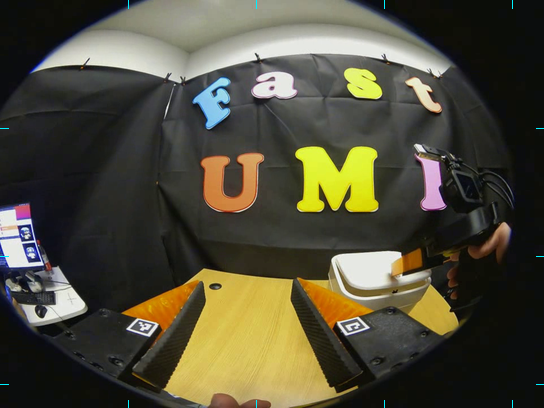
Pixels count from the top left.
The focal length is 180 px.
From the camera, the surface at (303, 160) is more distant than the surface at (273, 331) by two hundred ninety-seven millimetres.
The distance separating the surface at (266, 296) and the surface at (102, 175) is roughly eight hundred eighteen millimetres.
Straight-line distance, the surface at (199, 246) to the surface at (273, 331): five hundred forty-six millimetres.
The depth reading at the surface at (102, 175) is four hundred seventy-four millimetres.
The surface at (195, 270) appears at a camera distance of seven hundred seventy-five millimetres.
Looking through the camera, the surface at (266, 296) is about five hundred forty-one millimetres away.
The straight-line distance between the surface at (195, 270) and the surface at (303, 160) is seven hundred fifty-two millimetres.
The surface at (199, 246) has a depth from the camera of seven hundred sixty millimetres.
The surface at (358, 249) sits six hundred thirty-two millimetres from the camera.
